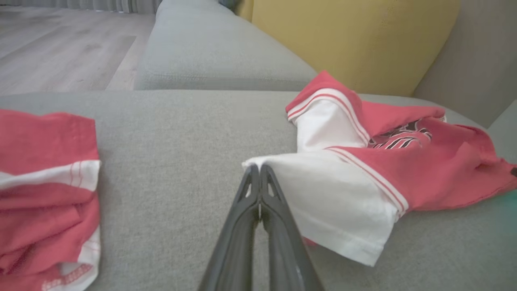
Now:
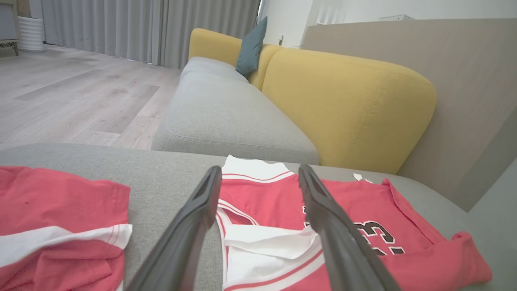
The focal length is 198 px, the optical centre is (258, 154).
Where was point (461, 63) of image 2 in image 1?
out of view
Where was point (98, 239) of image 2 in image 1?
[56, 182]
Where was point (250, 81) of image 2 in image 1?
[237, 12]
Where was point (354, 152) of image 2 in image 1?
[364, 75]
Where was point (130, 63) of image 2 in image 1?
[98, 15]
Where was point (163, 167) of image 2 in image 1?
[142, 103]
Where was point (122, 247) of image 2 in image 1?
[92, 189]
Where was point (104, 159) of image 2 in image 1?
[69, 102]
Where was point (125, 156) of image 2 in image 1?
[94, 96]
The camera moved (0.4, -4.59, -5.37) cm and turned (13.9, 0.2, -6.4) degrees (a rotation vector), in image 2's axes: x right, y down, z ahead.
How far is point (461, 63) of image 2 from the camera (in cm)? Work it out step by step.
Same point in image 1: out of view, so can't triangulate
Estimated depth ≈ 63.1 cm
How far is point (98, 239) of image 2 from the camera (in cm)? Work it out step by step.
Same point in image 1: (56, 182)
Lens distortion: too large to triangulate
Estimated depth ≈ 18.0 cm
